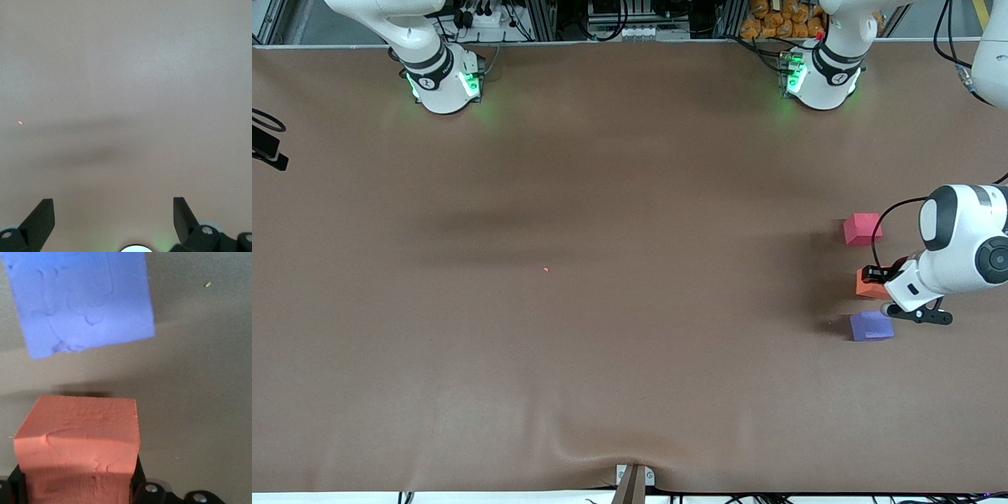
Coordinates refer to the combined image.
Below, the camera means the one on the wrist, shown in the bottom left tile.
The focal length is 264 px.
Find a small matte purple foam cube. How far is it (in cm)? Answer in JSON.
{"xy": [76, 280], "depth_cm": 11.4}
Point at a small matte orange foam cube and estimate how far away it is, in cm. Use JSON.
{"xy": [79, 470], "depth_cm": 12.6}
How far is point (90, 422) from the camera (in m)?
0.137
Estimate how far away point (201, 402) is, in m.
0.201
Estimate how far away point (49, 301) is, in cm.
11.7
